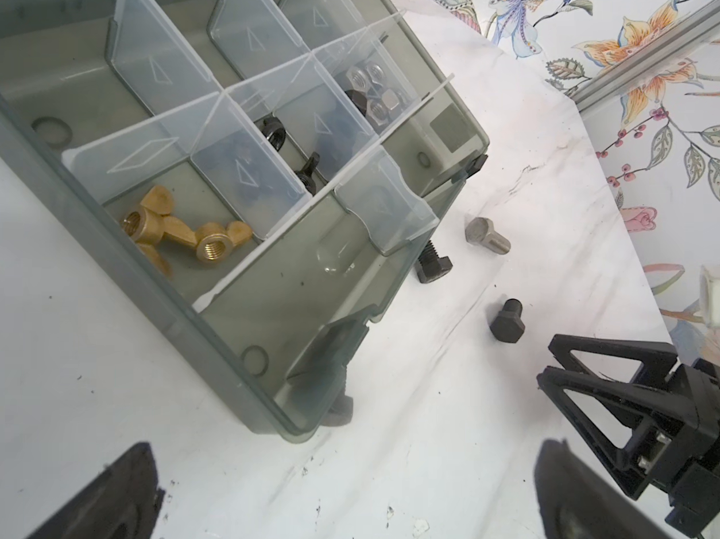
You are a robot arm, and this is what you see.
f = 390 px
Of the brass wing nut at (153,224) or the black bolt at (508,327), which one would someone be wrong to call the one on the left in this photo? The black bolt
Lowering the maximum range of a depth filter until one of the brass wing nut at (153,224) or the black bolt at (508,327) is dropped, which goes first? The black bolt
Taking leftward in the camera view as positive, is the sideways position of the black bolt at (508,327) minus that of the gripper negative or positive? Negative
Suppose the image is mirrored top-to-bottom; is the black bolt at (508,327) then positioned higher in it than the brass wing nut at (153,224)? Yes
